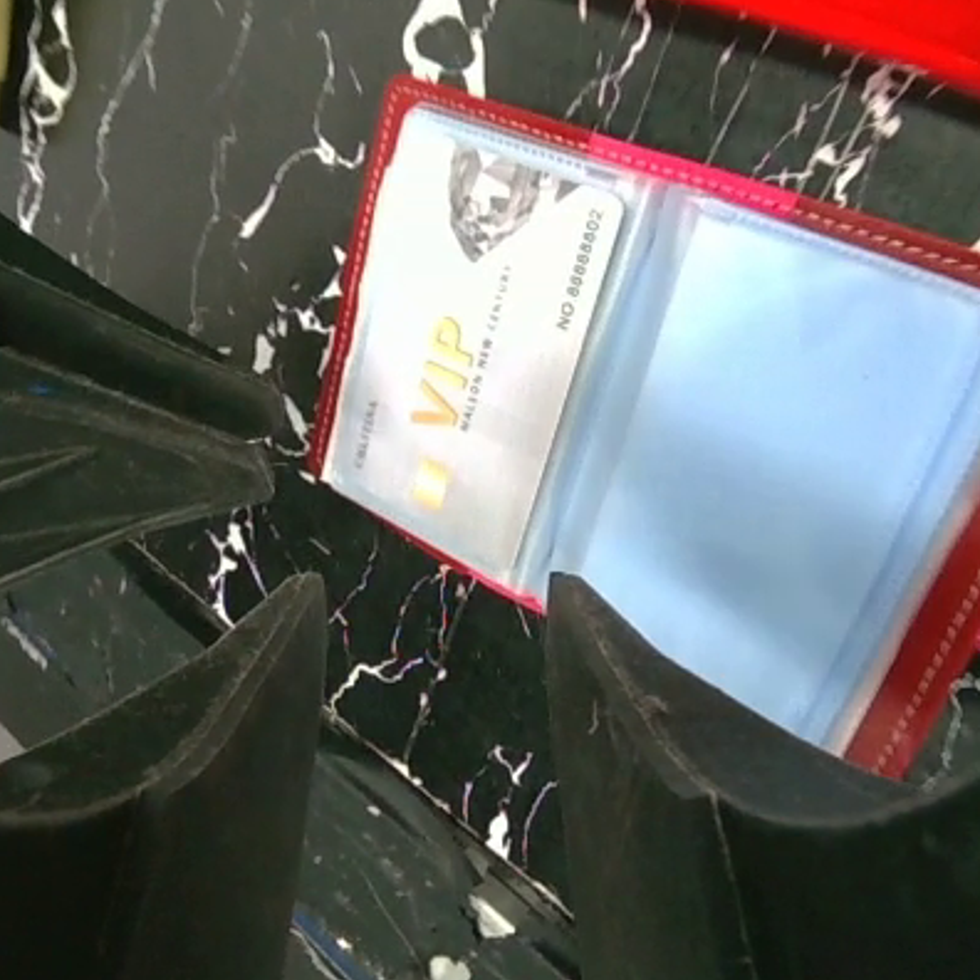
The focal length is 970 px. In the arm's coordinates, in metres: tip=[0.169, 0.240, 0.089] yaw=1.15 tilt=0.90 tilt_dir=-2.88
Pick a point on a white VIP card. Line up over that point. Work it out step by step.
White VIP card: at (481, 337)
Going straight down, the gripper lands at: (630, 518)
Gap right in the picture ≈ -0.036 m
Gap up in the picture ≈ 0.034 m
Picture right, in the arm's axes = (cos(yaw), sin(yaw)) = (cos(1.15), sin(1.15)) = (0.408, 0.913)
Picture up, in the arm's axes = (-sin(yaw), cos(yaw)) = (-0.913, 0.408)
Move = gap right · picture right + gap up · picture up = -0.036 · (0.408, 0.913) + 0.034 · (-0.913, 0.408) = (-0.046, -0.019) m
Target = tip + move = (0.169, 0.240) + (-0.046, -0.019) = (0.123, 0.221) m
Length of the move = √((-0.046)² + (-0.019)²) = 0.050 m
Lined up before moving (within 0.02 m)? 0.050 ≥ 0.02, so no
